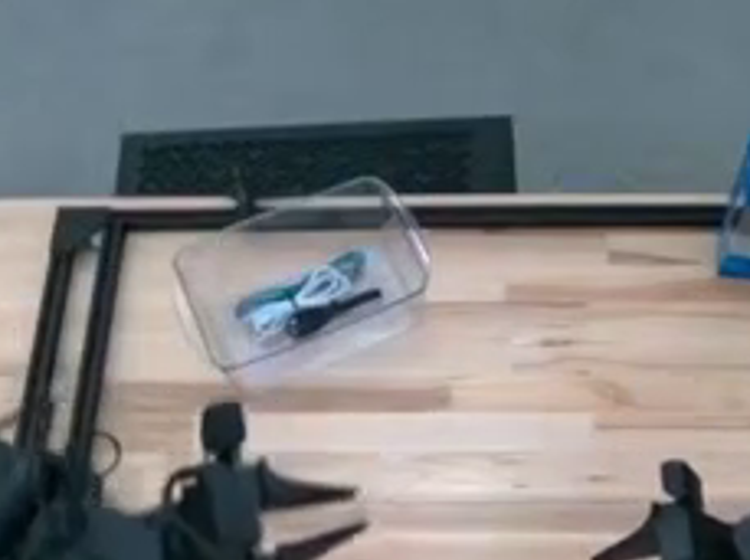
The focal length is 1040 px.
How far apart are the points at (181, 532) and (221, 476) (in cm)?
5.9
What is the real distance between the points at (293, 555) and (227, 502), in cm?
7.9
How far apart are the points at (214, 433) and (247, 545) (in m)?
0.103
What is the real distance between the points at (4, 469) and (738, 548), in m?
0.532
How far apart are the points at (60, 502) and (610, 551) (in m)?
0.442
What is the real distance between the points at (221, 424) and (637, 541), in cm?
36.0
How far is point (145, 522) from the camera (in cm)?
69.8
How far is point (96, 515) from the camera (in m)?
0.615
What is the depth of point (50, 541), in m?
0.604
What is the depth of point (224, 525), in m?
0.651
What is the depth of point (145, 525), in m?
0.695
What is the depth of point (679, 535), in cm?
78.3
